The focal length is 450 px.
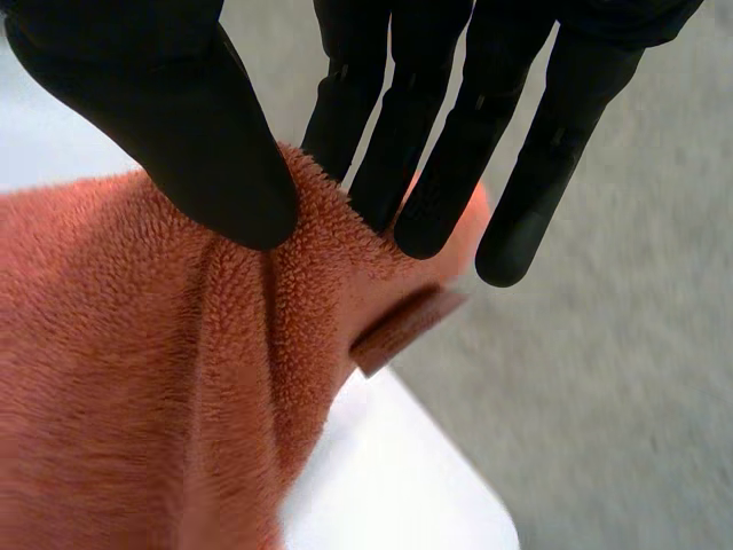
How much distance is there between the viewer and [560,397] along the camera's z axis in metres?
0.555

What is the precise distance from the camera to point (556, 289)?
1.715 feet

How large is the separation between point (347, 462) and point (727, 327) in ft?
1.342

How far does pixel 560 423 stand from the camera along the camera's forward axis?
1.858 feet

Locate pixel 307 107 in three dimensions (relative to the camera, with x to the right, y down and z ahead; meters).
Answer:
(-0.079, -0.235, 0.645)

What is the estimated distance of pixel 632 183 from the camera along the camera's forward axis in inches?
17.79

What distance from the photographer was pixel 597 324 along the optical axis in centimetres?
50.8

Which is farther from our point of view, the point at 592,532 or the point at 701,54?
the point at 592,532

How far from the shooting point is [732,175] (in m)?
0.410

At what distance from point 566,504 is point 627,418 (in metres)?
0.162

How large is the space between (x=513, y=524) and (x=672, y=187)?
49.4 cm

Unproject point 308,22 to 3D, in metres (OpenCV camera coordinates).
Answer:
(-0.076, -0.350, 0.630)

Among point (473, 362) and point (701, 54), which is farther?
point (473, 362)

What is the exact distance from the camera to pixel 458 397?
2.046ft

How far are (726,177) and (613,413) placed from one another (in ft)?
0.930

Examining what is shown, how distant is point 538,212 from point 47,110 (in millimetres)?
593

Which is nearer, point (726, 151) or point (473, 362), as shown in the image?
point (726, 151)

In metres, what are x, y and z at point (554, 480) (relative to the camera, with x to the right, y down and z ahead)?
(0.257, 0.279, 0.597)

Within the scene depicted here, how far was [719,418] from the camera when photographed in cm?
47.1

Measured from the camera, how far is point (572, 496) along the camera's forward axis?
0.593 m

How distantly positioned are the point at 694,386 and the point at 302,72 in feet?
2.033
